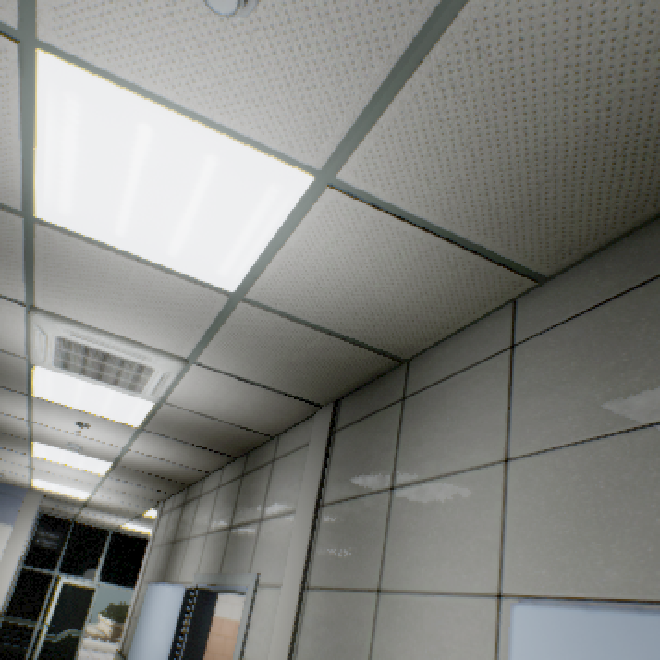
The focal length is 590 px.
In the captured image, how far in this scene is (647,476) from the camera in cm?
171

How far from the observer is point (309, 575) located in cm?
339

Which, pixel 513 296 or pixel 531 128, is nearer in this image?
pixel 531 128

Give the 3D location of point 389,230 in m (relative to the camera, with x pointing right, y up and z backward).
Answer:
(0.22, 0.37, -2.29)

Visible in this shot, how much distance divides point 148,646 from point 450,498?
4.78 meters

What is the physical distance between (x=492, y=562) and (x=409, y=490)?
70cm

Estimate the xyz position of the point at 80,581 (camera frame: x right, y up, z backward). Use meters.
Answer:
(-5.78, -5.83, -12.93)

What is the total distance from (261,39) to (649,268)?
4.57 feet

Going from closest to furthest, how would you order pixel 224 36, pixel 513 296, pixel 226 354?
pixel 224 36 → pixel 513 296 → pixel 226 354

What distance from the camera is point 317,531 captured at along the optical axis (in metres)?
3.52

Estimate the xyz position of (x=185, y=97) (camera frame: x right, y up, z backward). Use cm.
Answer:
(-46, 72, -188)

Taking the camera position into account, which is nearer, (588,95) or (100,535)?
(588,95)

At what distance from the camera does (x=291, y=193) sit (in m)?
2.19

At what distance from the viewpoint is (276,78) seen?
1.77 metres

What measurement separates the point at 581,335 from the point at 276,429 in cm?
296

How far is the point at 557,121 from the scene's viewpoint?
5.77 ft

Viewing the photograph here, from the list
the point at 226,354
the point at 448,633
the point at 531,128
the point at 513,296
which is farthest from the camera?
the point at 226,354

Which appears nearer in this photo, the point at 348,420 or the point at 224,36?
the point at 224,36

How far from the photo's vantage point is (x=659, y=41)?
1522 mm

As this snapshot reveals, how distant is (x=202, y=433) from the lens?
5.15 m

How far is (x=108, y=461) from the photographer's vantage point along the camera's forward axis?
6943 millimetres

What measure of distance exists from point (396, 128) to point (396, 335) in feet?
4.29

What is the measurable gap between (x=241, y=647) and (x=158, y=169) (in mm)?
3242
